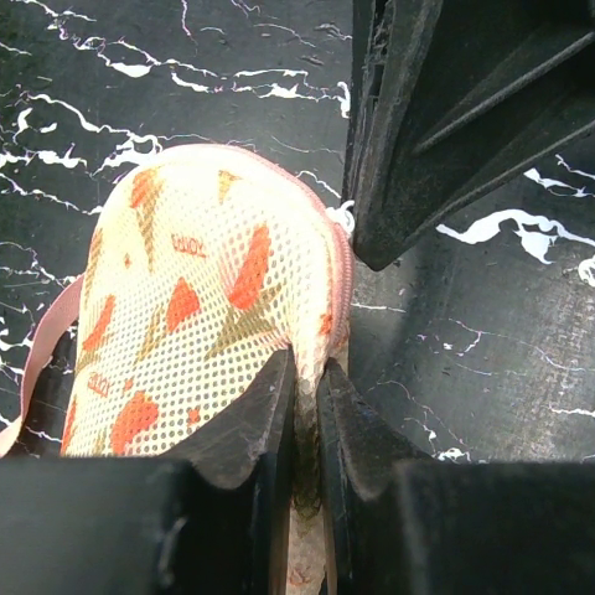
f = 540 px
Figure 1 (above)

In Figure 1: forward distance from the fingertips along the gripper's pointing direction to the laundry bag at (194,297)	3.5 centimetres
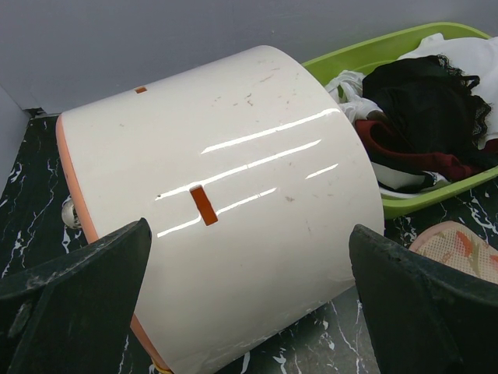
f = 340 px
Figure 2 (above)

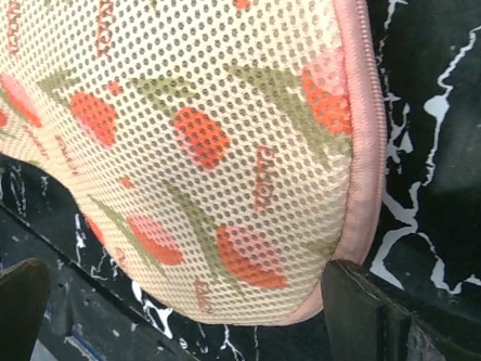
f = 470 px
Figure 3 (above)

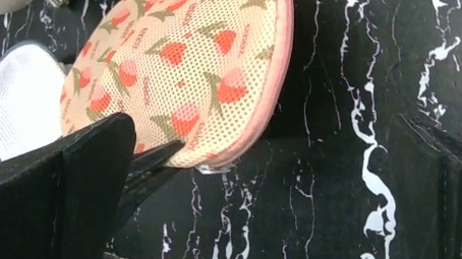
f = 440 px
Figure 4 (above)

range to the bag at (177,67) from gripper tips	16.7 centimetres
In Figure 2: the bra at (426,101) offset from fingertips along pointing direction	28.0 centimetres
